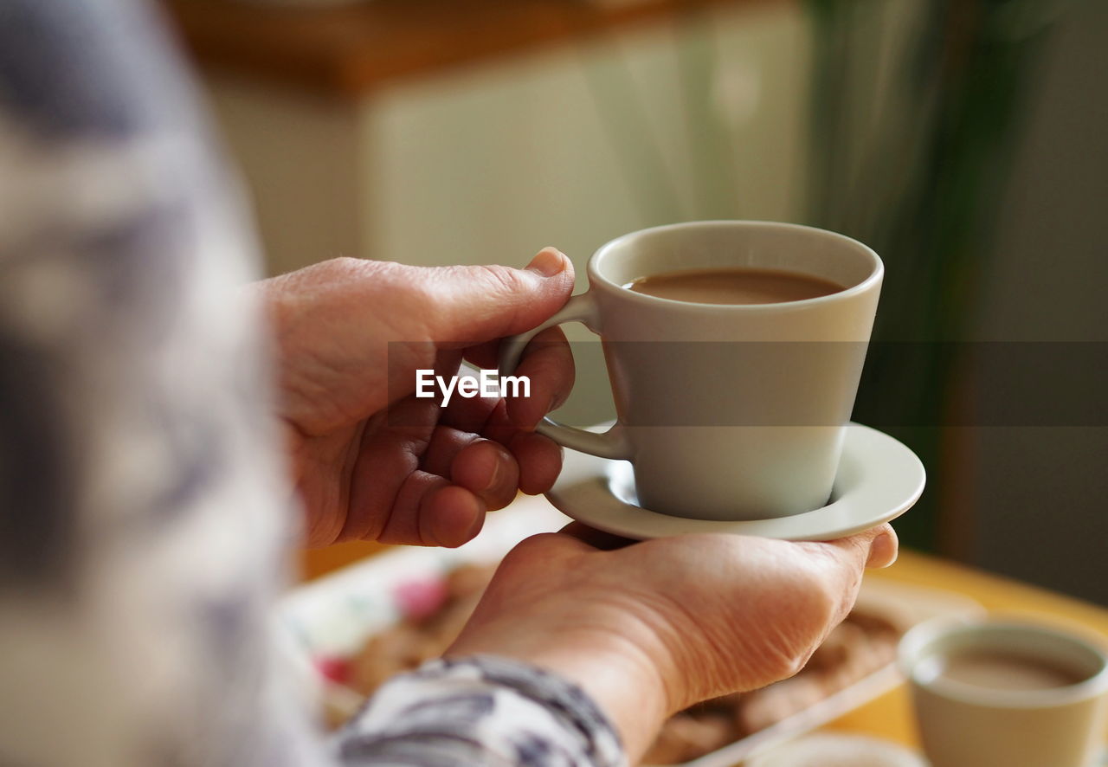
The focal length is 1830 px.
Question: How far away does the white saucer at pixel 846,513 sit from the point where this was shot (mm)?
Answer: 558

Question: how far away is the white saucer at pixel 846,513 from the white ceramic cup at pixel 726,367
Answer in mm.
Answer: 62

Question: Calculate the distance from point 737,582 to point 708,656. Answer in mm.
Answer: 25

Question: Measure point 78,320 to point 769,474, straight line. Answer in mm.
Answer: 265

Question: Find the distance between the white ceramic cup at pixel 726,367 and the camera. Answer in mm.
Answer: 536

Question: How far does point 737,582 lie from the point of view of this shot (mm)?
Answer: 541

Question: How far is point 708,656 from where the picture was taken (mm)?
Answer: 547

